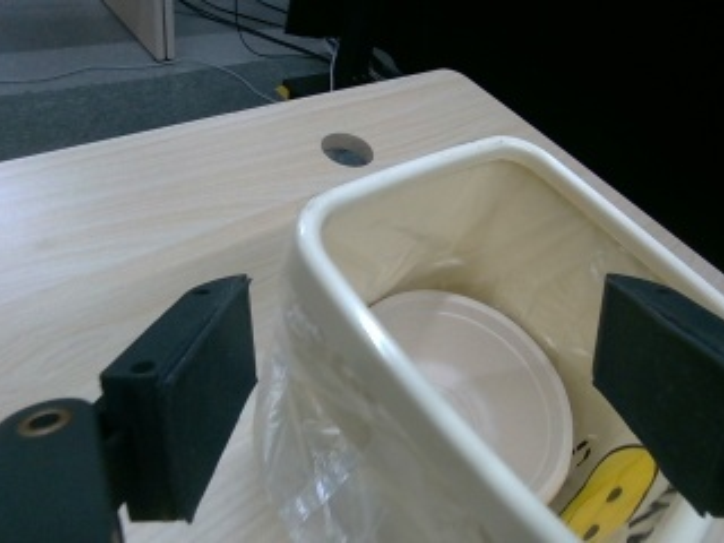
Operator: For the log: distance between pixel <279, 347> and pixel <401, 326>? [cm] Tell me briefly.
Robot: Just about 11.4 centimeters.
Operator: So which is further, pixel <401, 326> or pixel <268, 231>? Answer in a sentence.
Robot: The more distant is pixel <268, 231>.
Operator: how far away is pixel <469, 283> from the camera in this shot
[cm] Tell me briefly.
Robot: About 30.5 centimeters from the camera.
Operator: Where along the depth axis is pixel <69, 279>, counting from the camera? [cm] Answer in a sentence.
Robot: That's 30.6 centimeters.
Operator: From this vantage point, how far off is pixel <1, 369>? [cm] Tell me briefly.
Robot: 26.3 centimeters or so.
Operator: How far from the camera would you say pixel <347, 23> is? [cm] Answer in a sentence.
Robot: The camera is 148.1 centimeters from pixel <347, 23>.
